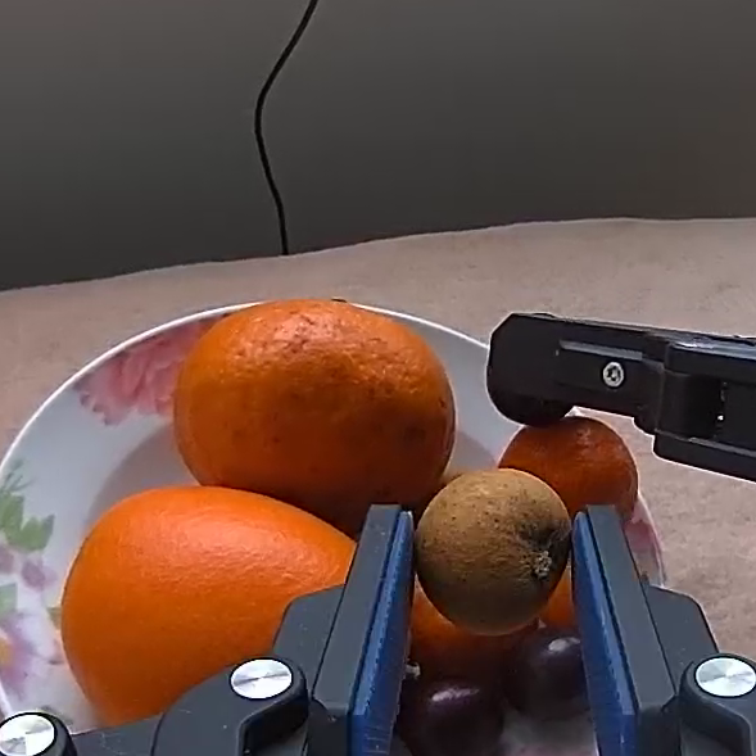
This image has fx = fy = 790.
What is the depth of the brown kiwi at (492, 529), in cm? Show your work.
Real size ≈ 2.6 cm
Endpoints: (492, 470), (492, 633)
Size in pixels = 633 - 470 = 163 px
Depth = focal length · real size / size in pixels = 790 · 2.6 / 163 = 12.6 cm
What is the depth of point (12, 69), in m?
0.330
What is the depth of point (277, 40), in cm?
39.1
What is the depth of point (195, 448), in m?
0.178
